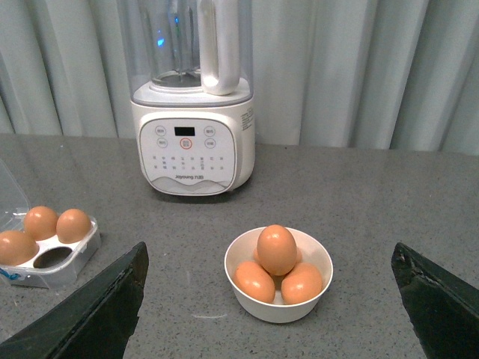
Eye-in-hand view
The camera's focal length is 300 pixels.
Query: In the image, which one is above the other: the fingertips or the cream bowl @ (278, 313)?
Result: The fingertips
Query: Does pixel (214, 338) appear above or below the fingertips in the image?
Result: Below
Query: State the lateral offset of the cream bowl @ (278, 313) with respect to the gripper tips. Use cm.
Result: Right: 3.0 centimetres
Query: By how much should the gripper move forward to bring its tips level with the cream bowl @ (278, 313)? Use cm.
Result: 11.4 centimetres
